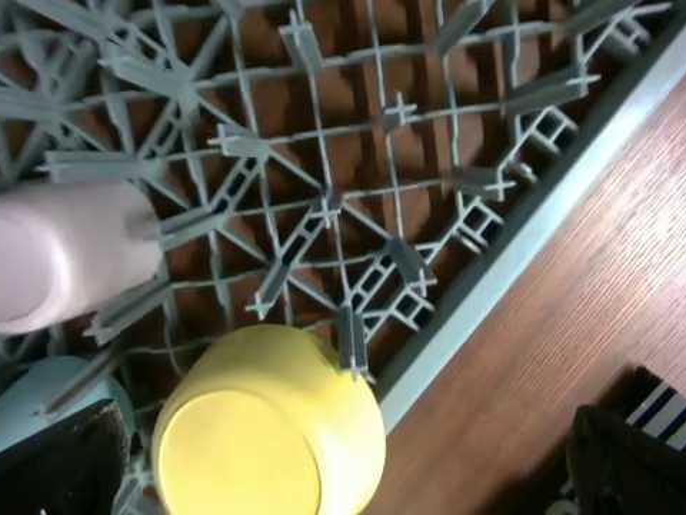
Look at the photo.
Question: Find the distance between the spot at column 330, row 82 and the camera. Measure in cm.
Answer: 27.5 centimetres.

Question: Please compare the spot at column 70, row 399 and the spot at column 17, row 255 and say which is nearer to the camera.
Answer: The spot at column 17, row 255.

Question: How long would a straight line from the spot at column 330, row 82 to the spot at column 362, row 215 be (cm)?
Answer: 8.1 centimetres.

Question: Kindly provide the distance between the spot at column 289, row 162 and the spot at column 570, row 329. Measure in cm.
Answer: 21.2 centimetres.

Question: Does the spot at column 289, row 162 fall at a range of less than 20 centimetres from the camera? Yes or no?
Answer: No.

Question: What's the length of the vector from the spot at column 435, row 371 to the spot at column 17, row 255 (cm)?
Answer: 22.2 centimetres.

Question: depth from camera for the spot at column 362, row 215
Measure in cm.
Answer: 27.7 centimetres.

Question: Depth estimate for the spot at column 435, row 371, please. Measure in cm.
Answer: 28.2 centimetres.

